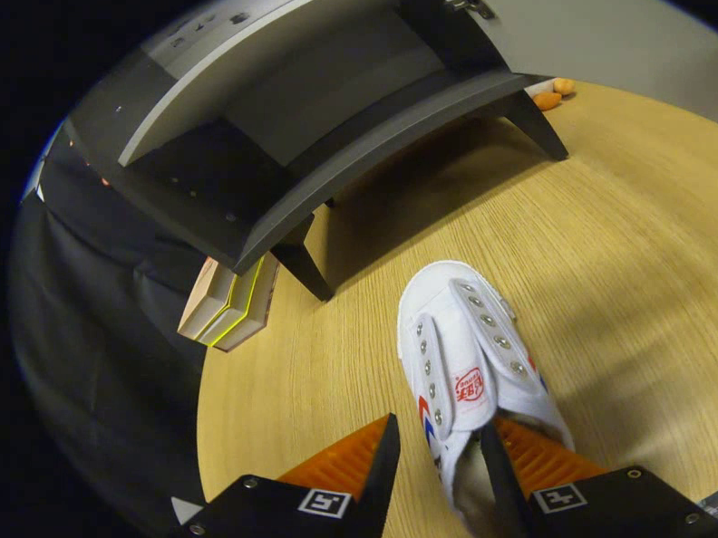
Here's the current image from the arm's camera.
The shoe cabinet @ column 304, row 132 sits 44 centimetres from the camera.
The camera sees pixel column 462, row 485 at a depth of 11 centimetres.
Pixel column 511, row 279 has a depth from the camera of 20 centimetres.
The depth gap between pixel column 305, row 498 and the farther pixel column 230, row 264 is 24 centimetres.
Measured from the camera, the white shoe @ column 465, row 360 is 14 centimetres away.
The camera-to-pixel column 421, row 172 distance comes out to 39 centimetres.
